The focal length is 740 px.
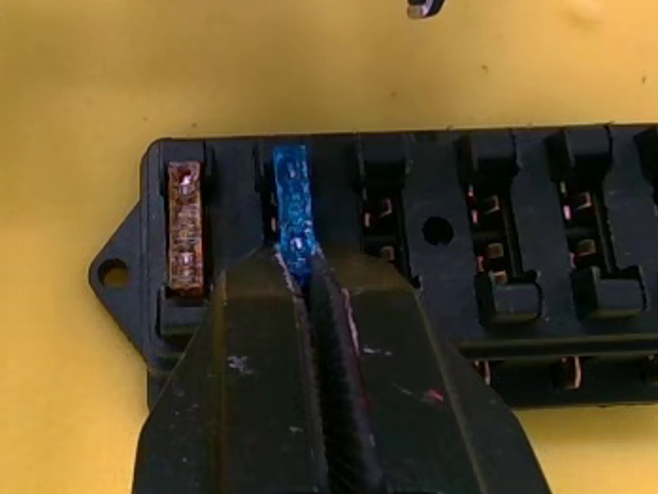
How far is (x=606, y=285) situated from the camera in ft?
0.378

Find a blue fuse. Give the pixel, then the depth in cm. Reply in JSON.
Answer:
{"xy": [291, 189], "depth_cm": 11.3}

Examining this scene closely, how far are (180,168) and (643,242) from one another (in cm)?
7.4

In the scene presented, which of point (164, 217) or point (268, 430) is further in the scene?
point (164, 217)

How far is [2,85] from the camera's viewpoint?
0.455 ft

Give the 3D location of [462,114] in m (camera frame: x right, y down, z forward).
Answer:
(0.027, -0.027, 0.155)

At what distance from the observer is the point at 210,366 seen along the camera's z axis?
72 millimetres

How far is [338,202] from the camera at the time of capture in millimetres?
119

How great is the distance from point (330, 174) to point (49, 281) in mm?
55

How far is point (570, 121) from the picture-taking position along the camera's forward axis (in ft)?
0.520

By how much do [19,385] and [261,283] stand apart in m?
0.063

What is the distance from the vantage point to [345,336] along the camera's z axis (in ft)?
0.241

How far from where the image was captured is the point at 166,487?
0.199 feet

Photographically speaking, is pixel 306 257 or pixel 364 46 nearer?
pixel 306 257

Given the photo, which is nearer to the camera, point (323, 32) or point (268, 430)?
point (268, 430)

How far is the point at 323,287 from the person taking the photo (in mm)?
90

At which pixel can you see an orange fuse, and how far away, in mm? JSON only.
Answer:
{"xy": [183, 225], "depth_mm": 107}

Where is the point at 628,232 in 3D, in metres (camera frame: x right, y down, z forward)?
(0.047, -0.002, 0.125)
